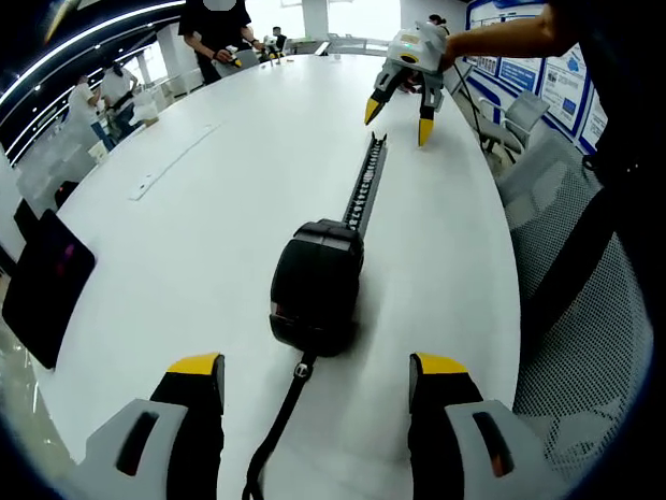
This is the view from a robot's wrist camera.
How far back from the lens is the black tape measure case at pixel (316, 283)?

0.114 meters

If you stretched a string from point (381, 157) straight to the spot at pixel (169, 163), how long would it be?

0.413 meters

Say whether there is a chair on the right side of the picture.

Yes, there is a chair on the right side.

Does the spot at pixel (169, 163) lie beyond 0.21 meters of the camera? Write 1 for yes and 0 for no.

1

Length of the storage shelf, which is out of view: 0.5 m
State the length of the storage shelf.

The storage shelf is 0.5 m long.

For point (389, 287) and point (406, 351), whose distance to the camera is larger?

point (389, 287)

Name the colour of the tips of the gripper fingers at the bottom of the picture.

Yellow

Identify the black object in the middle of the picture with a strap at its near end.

It is a tape measure with its blade pulled out.

